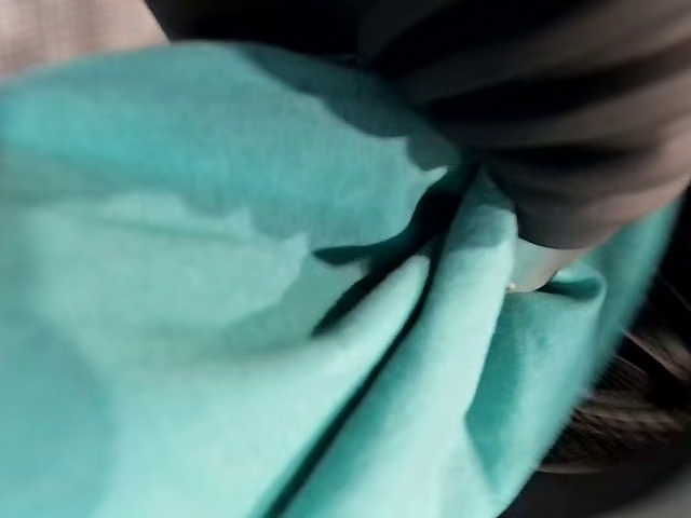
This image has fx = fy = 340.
Q: So how far away from us is the point at (347, 493) in this picture? Reply in plain English.
A: I'd say 2.8 inches.
Q: What's the as-the-crow-flies distance from the point at (328, 484) to the point at (7, 223)? Reply in plain English.
A: It's about 3.3 inches.
Q: Tell me the distance between the point at (347, 493) and the point at (461, 141). Reply in plain English.
A: Around 3.1 inches, point to point.
Q: distance from camera to the point at (456, 137)? Reply in plain English.
A: It's about 2.8 inches away.
Q: If I'm looking through this camera, how far away is the point at (7, 223)? Reply in plain English.
A: It's about 2.6 inches away.
Q: Camera-to-point at (461, 141) range? Reply in plain English.
A: Depth: 2.8 inches.
Q: Tell me how far into the scene the point at (328, 484) sits, measured from the camera. Reply in plain English.
A: 2.9 inches from the camera.
